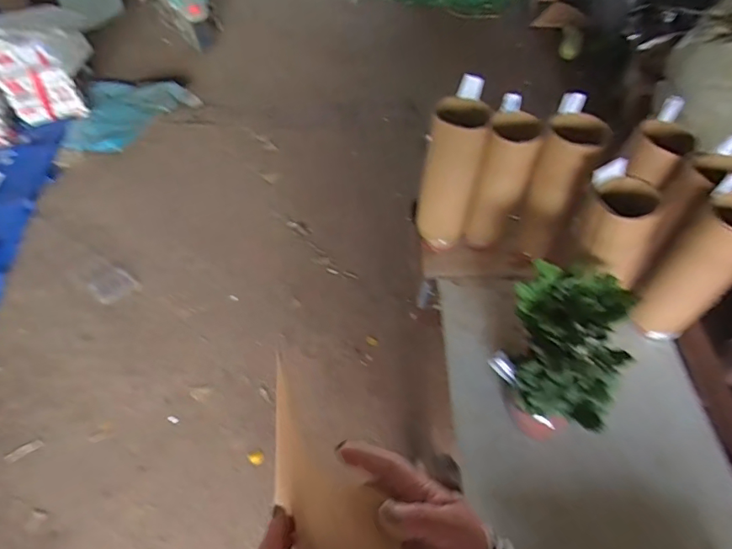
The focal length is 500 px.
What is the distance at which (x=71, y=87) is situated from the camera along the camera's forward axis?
243.5 centimetres

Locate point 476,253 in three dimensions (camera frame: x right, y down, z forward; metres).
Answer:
(0.311, -0.058, 1.390)

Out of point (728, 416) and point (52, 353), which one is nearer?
point (728, 416)

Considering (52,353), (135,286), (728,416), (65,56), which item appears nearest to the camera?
(728,416)

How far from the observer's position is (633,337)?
1208mm

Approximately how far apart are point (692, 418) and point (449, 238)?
69.7 centimetres

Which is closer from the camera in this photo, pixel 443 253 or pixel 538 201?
pixel 538 201

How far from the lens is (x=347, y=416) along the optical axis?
1.61 meters

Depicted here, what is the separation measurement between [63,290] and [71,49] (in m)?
1.23

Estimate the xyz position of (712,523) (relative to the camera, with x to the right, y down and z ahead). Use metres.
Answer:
(0.675, 0.484, 0.965)

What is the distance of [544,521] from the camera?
0.93 meters

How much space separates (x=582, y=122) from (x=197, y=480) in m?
1.32

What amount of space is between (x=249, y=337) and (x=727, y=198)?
134.2 centimetres

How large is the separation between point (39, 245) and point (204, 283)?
65.0 centimetres

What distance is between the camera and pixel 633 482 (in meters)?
0.99

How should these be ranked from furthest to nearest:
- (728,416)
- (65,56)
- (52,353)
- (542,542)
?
(65,56) > (52,353) > (728,416) > (542,542)

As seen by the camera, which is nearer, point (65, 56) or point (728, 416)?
point (728, 416)

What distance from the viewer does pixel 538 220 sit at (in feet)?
3.97

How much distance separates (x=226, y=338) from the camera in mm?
1663

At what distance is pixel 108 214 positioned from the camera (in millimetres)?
2034

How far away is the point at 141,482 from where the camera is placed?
4.497 ft

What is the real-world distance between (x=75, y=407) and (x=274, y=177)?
4.053 ft

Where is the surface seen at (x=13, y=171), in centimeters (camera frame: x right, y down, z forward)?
(-155.6, -45.5, 218.9)
